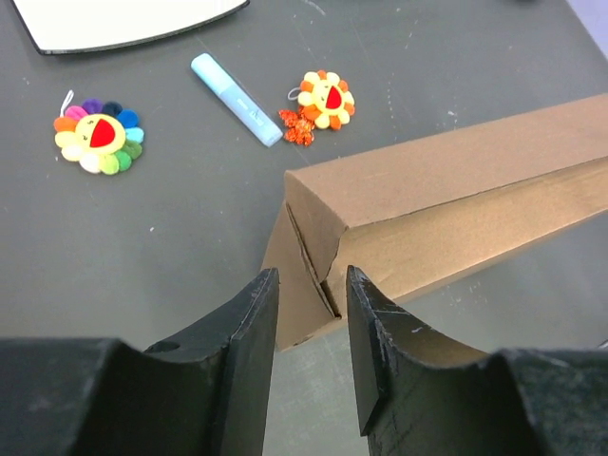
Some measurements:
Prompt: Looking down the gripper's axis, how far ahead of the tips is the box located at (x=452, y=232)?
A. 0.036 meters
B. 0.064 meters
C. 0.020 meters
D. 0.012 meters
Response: A.

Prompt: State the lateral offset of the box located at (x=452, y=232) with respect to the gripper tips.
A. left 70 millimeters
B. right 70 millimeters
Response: B.

